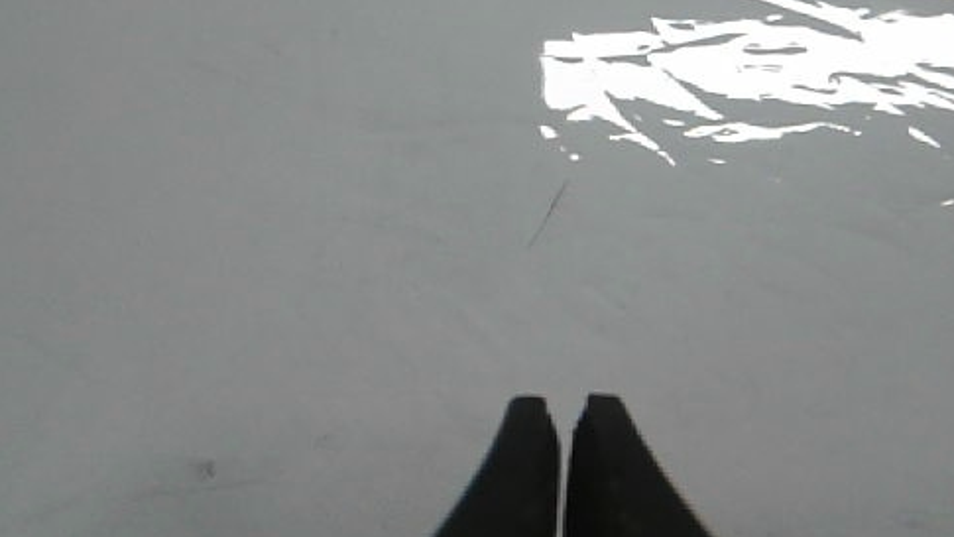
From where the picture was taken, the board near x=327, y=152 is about 21.3 centimetres away.
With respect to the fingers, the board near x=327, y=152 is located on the left.
